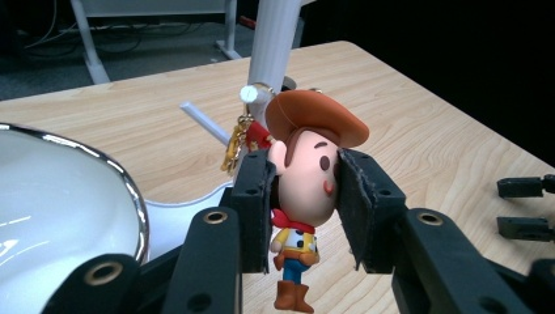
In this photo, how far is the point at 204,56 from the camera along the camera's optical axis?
1.68 metres

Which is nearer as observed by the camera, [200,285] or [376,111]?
[200,285]

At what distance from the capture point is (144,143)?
0.989ft

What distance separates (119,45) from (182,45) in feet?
1.13

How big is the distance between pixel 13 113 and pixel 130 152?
0.435ft

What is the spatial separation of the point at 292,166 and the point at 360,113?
1.154ft

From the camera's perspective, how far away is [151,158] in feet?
0.95

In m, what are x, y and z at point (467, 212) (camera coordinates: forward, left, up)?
(0.318, -0.214, -0.062)

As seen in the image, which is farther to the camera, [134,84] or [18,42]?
[18,42]

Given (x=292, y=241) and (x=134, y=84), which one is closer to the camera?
(x=292, y=241)

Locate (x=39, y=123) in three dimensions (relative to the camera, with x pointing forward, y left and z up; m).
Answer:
(0.293, 0.248, 0.035)

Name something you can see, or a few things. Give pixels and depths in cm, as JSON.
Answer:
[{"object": "small cowboy figure keychain", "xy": [308, 177], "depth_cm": 9.2}, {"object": "shiny metal bowl", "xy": [58, 211], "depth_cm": 18.5}, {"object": "white stand", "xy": [271, 45], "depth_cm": 13.8}]

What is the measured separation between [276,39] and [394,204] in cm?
9.8

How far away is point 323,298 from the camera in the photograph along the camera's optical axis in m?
0.23

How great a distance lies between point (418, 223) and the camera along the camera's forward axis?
0.07 m

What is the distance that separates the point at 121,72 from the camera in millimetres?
1420

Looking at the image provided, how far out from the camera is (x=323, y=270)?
0.24 metres

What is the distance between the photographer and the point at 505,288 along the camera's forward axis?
0.160ft
